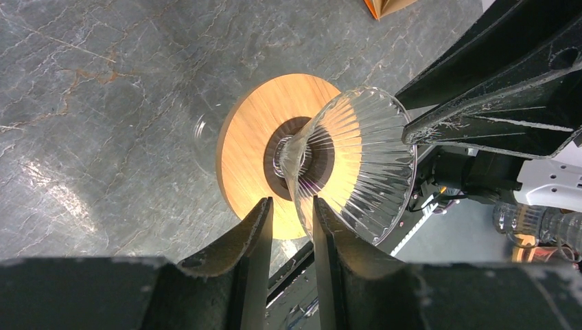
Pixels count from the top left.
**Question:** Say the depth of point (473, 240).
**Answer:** ~70.2 cm

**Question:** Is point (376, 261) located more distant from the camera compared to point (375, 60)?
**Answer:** No

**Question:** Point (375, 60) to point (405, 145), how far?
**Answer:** ~29.6 cm

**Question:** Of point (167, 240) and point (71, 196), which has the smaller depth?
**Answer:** Point (71, 196)

